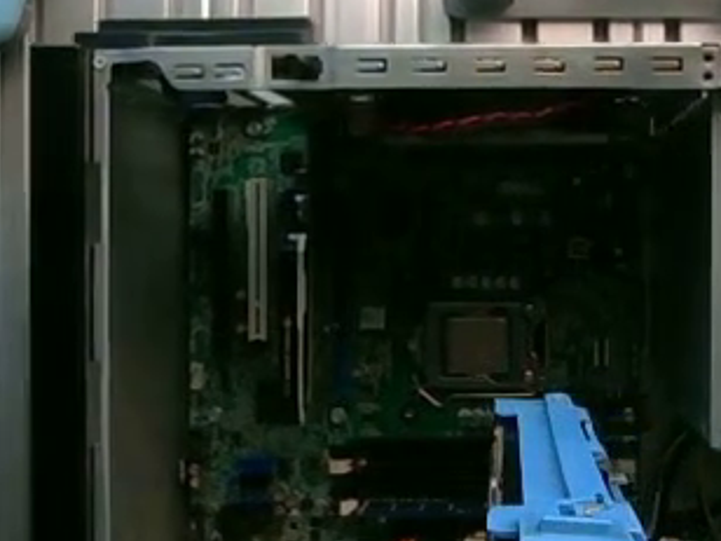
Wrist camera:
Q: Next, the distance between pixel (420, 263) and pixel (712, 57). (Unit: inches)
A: 8.3 in
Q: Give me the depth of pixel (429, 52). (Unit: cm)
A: 34.2 cm
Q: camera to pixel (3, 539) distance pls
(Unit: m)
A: 0.558 m
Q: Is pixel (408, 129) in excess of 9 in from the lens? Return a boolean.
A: True
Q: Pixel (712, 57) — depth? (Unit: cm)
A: 32.6 cm
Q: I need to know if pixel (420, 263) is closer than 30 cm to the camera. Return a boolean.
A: False
